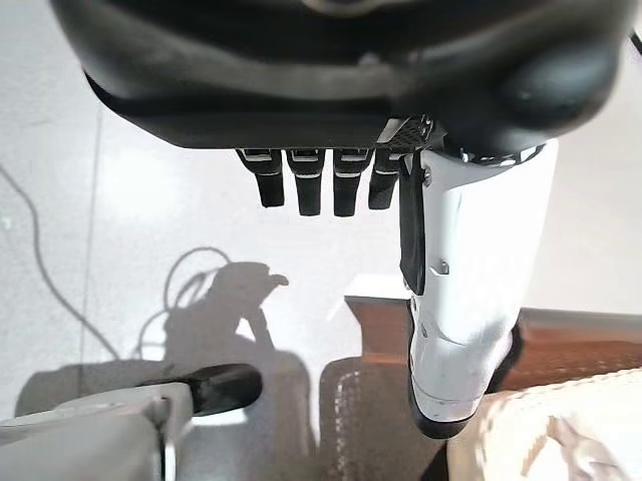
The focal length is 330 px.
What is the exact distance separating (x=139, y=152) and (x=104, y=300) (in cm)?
24.9

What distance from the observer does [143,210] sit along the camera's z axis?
533 mm

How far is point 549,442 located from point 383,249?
1.497 feet

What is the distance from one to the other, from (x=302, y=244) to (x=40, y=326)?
15.55 inches

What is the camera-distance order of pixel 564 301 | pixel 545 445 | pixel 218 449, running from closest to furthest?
pixel 545 445 → pixel 218 449 → pixel 564 301

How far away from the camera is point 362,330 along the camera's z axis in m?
0.592

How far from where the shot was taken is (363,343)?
1.919 ft

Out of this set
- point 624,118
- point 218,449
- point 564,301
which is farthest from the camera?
point 624,118

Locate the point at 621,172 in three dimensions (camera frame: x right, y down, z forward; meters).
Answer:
(0.992, -0.214, 1.101)

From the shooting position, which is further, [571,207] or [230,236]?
[571,207]

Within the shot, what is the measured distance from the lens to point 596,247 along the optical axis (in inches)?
36.67

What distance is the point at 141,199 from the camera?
21.17 inches

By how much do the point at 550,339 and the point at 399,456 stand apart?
0.388 metres

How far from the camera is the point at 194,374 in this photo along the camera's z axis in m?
0.482

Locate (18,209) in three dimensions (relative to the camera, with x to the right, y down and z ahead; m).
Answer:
(-0.452, -0.038, 0.479)

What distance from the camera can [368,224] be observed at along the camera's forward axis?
2.201 ft

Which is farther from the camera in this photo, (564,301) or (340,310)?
(564,301)

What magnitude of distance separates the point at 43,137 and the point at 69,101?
7.8cm

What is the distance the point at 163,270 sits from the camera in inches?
20.30

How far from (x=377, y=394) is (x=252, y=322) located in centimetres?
24.9

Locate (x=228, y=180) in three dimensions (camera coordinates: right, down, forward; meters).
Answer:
(-0.183, -0.101, 0.598)

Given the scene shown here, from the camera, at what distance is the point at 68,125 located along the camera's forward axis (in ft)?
1.760

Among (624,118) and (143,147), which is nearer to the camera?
(143,147)
